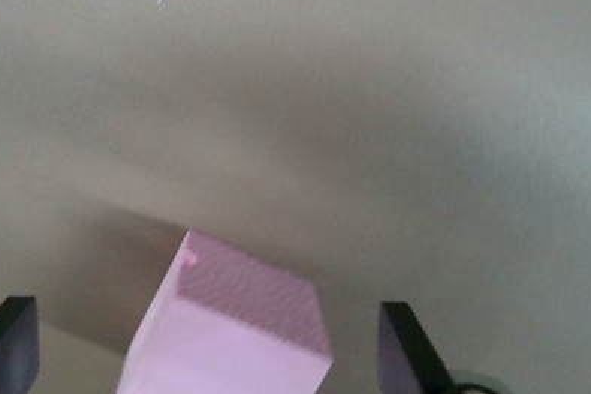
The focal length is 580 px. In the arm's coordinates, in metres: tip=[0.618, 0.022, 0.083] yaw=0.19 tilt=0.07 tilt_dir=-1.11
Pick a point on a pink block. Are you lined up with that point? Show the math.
Pink block: pixel (229, 360)
Going straight down, the gripper lands at: (217, 225)
Offset right in the picture ~ 0.005 m
Offset up in the picture ~ -0.027 m
Picture right, in the arm's axes = (cos(yaw), sin(yaw)) = (cos(0.19), sin(0.19)) = (0.982, 0.189)
Picture up, in the arm's axes = (-sin(yaw), cos(yaw)) = (-0.189, 0.982)
Move = offset right * picture right + offset up * picture up = 0.005 * (0.982, 0.189) + (-0.027) * (-0.189, 0.982) = (0.010, -0.026) m
Target = tip + move = (0.618, 0.022) + (0.010, -0.026) = (0.628, -0.004) m
Distance to move = sqrt(0.010**2 + (-0.026)**2) = 0.028 m
Lined up (within 0.02 m)? 0.028 >= 0.02, so no
